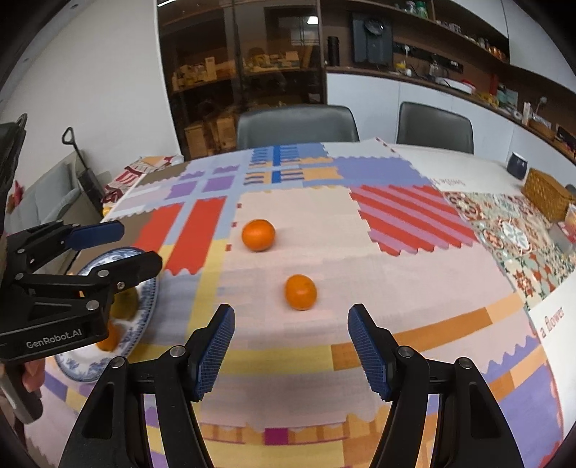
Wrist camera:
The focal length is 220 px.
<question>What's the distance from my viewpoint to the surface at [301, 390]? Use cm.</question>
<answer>The depth is 15.3 cm.</answer>
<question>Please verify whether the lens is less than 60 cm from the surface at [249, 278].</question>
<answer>Yes.</answer>
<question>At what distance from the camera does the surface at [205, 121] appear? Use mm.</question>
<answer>Around 1091 mm.</answer>
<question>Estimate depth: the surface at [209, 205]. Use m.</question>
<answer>It's about 0.363 m away.</answer>
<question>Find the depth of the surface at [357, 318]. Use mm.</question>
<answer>101 mm.</answer>
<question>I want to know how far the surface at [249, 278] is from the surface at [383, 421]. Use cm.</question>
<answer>roughly 19.6 cm</answer>
